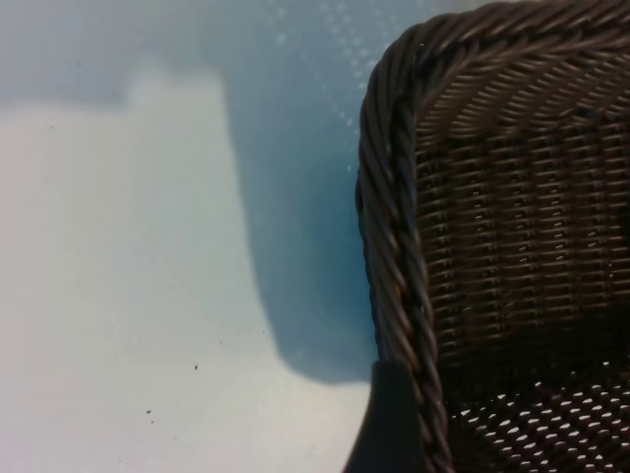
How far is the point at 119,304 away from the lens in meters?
0.217

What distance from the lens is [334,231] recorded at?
244mm

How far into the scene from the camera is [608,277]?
27.0cm

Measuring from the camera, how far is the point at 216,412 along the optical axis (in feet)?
0.763

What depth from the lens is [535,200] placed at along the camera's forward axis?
253 mm

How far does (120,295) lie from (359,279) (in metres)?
0.109

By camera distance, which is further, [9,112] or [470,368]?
[470,368]

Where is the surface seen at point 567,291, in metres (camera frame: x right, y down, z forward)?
(0.127, 0.035, 0.265)

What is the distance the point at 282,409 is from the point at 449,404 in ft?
0.270

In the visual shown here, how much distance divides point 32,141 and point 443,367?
0.682 ft

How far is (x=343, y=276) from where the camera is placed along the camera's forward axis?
247mm

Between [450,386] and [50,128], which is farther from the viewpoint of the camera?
[450,386]

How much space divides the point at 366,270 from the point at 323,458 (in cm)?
9.5

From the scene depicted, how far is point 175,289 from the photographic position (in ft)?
0.733

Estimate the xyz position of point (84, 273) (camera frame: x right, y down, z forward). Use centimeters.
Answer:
(-9.8, 2.1, 21.2)

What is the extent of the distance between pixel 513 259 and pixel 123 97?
0.195 metres

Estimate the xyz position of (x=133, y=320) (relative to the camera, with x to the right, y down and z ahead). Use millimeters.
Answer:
(-80, 42, 219)

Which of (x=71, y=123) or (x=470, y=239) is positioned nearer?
(x=71, y=123)

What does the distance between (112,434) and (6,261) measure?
3.33 inches

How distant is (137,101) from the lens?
213 mm

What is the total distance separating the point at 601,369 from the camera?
0.266 meters
